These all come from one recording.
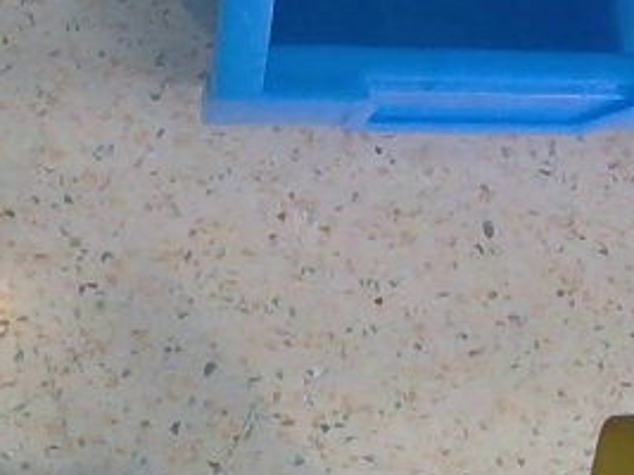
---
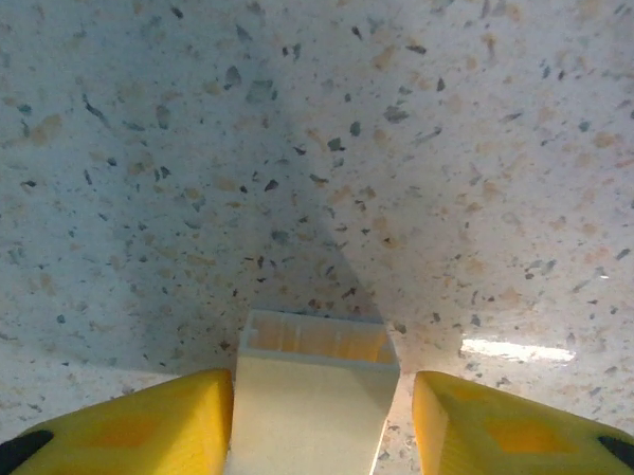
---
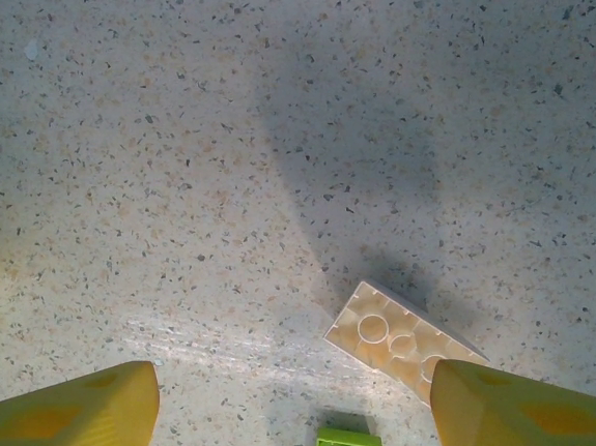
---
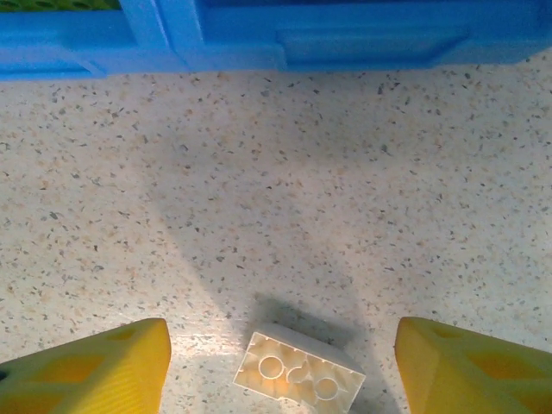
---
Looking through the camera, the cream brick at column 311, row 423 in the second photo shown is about eight centimetres away.
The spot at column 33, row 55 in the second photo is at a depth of seven centimetres.
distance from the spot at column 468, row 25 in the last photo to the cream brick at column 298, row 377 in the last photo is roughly eighteen centimetres
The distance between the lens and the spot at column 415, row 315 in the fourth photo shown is twenty centimetres.
